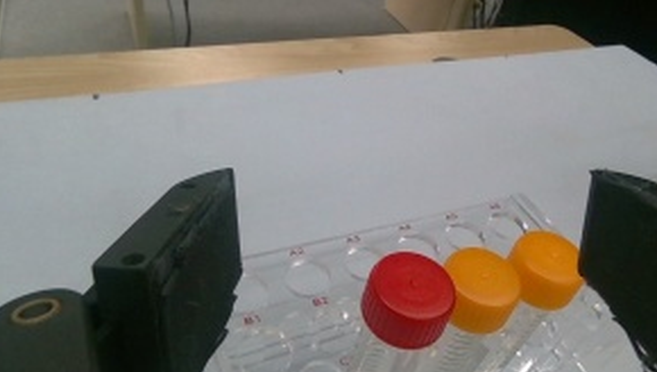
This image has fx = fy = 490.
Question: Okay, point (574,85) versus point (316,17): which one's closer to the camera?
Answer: Point (574,85).

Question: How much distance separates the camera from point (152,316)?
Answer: 0.067 m.

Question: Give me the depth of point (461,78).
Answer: 0.471 m.

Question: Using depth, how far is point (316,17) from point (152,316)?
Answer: 2.274 m.

